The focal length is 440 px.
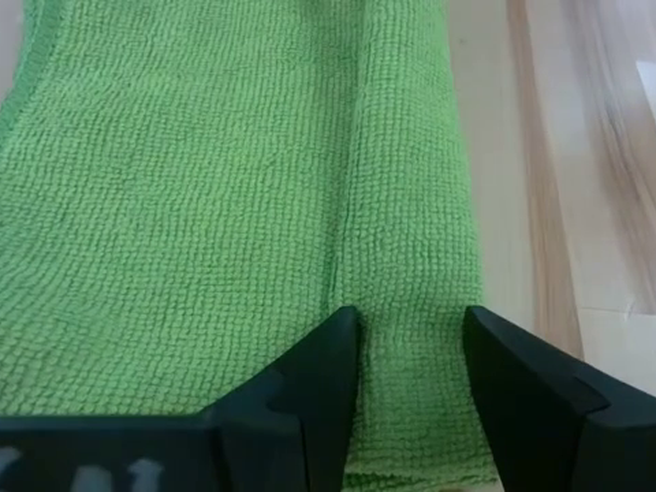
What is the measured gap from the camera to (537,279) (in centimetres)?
12.5

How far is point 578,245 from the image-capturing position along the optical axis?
0.131m

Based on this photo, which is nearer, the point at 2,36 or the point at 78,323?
the point at 78,323

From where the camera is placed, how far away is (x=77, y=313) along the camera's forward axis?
119 millimetres

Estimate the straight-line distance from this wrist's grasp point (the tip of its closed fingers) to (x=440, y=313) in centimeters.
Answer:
0.9

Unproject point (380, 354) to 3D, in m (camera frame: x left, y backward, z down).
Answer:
(-0.013, -0.105, 0.026)

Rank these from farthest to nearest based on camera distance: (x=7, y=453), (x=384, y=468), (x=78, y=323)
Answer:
(x=78, y=323), (x=384, y=468), (x=7, y=453)

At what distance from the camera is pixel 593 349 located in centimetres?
11.6

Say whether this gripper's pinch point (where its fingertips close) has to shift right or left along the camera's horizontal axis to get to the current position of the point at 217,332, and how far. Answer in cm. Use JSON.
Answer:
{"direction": "left", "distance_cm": 4.8}

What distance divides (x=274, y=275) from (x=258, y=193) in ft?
0.090

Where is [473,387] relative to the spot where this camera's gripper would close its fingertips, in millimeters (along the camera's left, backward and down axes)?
(-12, 13, 11)

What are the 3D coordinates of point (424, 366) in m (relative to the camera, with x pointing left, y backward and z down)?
(-0.023, -0.103, 0.029)

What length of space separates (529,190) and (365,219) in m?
0.060

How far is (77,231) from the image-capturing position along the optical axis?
130 millimetres

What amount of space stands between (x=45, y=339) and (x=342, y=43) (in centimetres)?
13.3

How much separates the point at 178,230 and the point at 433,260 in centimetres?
7.2

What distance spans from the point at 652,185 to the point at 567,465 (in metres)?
0.127

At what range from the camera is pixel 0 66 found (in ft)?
0.508

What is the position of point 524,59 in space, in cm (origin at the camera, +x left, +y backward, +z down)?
(-7.7, -16.7, -7.3)

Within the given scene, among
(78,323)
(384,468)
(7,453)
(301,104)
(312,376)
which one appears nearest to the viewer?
(7,453)

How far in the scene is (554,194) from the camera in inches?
5.47

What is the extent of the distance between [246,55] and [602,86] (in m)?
0.135

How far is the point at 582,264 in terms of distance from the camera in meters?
0.128

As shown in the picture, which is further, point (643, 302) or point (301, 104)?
point (301, 104)

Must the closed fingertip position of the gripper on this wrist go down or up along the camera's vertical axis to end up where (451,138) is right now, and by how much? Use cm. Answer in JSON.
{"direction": "up", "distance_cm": 5.3}

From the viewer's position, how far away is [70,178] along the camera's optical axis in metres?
0.136

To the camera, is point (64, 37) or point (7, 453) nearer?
point (7, 453)
